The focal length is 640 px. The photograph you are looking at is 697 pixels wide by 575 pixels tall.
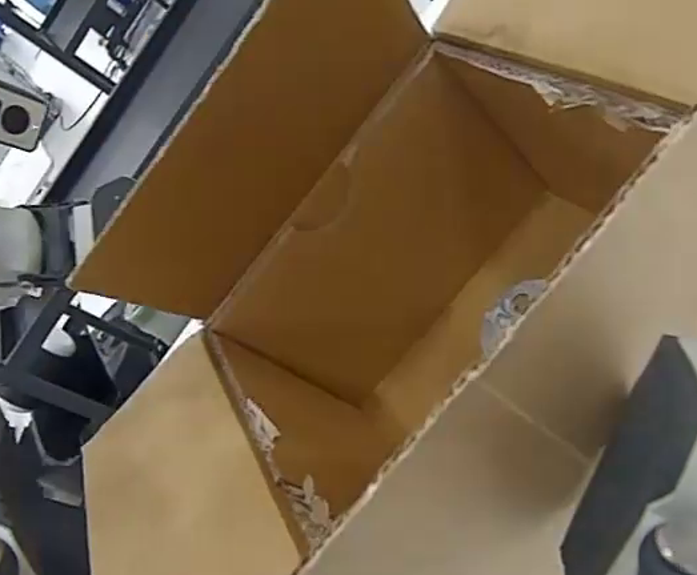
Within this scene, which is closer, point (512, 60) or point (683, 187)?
point (683, 187)

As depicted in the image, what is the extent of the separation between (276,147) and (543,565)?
284mm

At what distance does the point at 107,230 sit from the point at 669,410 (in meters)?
0.310

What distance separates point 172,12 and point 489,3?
2.534ft

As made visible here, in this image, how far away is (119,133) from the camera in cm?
92.9

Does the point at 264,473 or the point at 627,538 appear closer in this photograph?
the point at 627,538

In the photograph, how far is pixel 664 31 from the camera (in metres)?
0.260

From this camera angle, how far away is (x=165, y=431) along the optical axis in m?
0.377

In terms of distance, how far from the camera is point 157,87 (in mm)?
910

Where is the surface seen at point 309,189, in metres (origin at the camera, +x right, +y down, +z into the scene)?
(-0.024, -0.057, 0.399)

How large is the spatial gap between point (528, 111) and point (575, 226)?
0.396ft

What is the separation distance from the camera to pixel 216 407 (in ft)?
1.175

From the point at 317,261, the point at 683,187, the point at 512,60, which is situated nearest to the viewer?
the point at 683,187

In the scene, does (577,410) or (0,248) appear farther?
(0,248)

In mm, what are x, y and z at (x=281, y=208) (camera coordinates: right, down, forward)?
(-41, -45, 396)

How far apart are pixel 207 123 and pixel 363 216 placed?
0.125m

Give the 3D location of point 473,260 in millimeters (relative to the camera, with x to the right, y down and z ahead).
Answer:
(91, -16, 475)

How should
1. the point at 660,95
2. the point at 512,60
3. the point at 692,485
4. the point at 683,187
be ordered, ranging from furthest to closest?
the point at 512,60 > the point at 660,95 > the point at 683,187 > the point at 692,485

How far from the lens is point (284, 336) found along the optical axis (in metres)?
0.437

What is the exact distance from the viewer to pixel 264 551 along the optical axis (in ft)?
0.919

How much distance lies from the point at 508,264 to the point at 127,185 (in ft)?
0.867

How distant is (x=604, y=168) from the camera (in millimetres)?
348

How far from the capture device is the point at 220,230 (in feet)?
1.248
